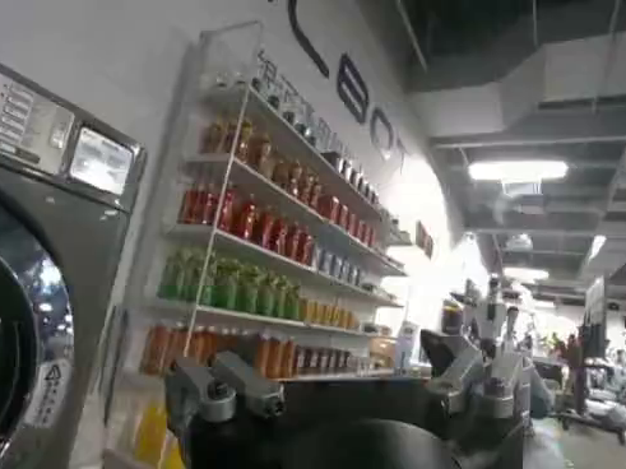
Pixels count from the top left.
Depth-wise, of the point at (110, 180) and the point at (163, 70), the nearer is the point at (110, 180).
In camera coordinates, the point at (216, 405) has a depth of 5.1 inches.
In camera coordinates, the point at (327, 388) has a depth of 5.9 inches.
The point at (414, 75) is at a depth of 141.1 inches.
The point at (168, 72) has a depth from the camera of 63.4 inches.
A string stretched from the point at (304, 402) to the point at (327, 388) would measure 0.5 inches.
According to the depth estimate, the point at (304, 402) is 5.5 inches from the camera.
